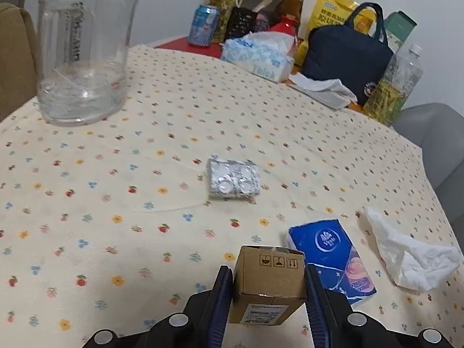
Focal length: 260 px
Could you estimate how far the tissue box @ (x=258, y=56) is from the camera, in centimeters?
Around 44.6 cm.
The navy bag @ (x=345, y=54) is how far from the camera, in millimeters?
536 mm from the camera.
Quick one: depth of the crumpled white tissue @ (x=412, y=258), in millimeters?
201 mm or so.
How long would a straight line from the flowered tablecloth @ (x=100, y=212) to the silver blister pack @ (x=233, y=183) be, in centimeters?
About 10.9 cm, straight-line.
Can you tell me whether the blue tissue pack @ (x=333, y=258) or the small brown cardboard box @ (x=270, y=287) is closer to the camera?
The small brown cardboard box is nearer the lens.
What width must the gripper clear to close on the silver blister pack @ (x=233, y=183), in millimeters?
roughly 41 mm
